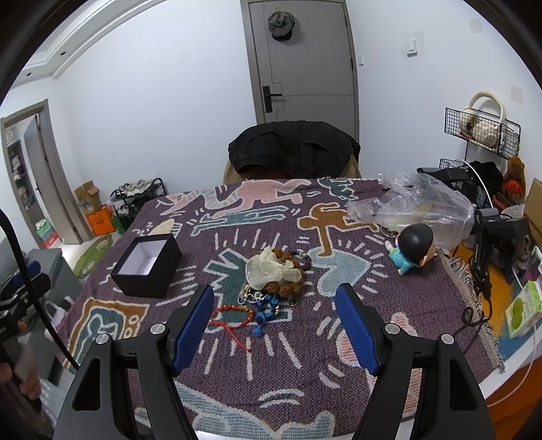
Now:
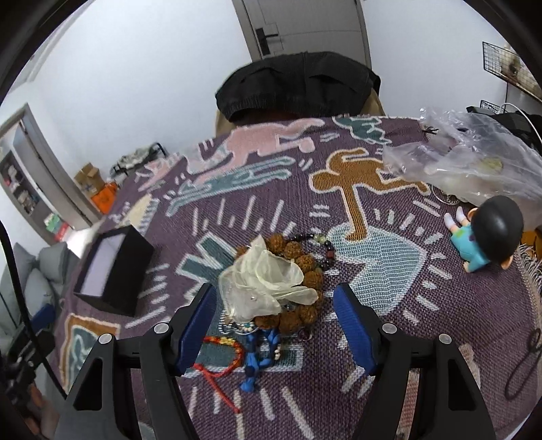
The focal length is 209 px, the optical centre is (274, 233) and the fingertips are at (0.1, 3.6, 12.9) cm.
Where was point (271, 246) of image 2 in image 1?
[274, 252]
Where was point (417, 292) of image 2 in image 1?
[363, 283]
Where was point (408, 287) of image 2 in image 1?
[356, 280]
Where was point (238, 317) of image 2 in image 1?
[255, 285]
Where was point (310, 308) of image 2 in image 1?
[296, 284]
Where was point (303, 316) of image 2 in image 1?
[292, 287]
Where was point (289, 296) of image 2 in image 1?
[286, 274]
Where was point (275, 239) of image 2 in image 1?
[277, 249]
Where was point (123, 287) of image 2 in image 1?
[160, 276]
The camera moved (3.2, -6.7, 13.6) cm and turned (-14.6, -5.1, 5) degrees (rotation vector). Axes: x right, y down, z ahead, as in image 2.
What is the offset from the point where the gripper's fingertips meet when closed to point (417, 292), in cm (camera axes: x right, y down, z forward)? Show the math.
Same point in image 1: (363, 283)
Lens distortion: too large to triangulate
Depth ≈ 15.9 cm
Right of the camera ≈ 13.7 cm
Down from the camera ≈ 5.6 cm
Offset = (right, down, depth) − fingertips = (13.7, 5.6, 15.9) − (0.1, 3.6, 12.9) = (13.6, 2.0, 3.0) cm
Between the fingers? no
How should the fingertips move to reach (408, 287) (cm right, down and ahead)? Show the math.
Same point in image 1: (356, 280)
Lens distortion: too large to triangulate
Depth ≈ 16.4 cm
Right of the camera ≈ 12.8 cm
Down from the camera ≈ 5.2 cm
Offset = (right, down, depth) − fingertips = (12.8, 5.2, 16.4) − (0.1, 3.6, 12.9) = (12.7, 1.6, 3.5) cm
Between the fingers? no
